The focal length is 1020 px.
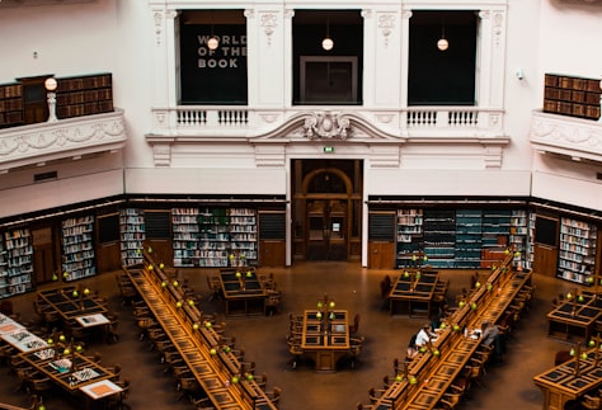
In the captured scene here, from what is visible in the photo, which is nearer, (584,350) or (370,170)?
(584,350)

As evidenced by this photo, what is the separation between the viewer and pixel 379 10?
2625cm

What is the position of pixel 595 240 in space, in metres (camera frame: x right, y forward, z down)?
(7.60, 26.28, 0.92)

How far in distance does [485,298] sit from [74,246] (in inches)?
423

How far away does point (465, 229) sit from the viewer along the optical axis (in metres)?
27.5

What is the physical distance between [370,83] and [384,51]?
0.91 m

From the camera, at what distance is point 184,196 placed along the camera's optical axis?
2745 cm

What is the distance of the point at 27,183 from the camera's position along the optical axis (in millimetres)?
25884

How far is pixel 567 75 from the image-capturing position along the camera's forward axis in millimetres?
25893

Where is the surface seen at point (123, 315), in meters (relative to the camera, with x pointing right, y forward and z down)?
(-4.29, 25.07, 2.67)

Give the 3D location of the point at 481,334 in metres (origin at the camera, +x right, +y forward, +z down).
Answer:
(3.90, 22.05, 2.79)

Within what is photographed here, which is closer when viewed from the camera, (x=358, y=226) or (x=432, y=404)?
(x=432, y=404)

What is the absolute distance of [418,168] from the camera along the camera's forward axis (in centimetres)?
2709

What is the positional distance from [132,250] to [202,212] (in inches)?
87.4

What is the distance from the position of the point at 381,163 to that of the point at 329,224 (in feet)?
8.28

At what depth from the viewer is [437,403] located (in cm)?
1949

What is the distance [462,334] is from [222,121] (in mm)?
9001

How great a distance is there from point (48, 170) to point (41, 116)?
1.51 m

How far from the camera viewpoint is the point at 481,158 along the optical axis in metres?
27.0

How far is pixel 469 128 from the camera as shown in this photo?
26831 mm

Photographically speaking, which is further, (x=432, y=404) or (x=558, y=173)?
(x=558, y=173)
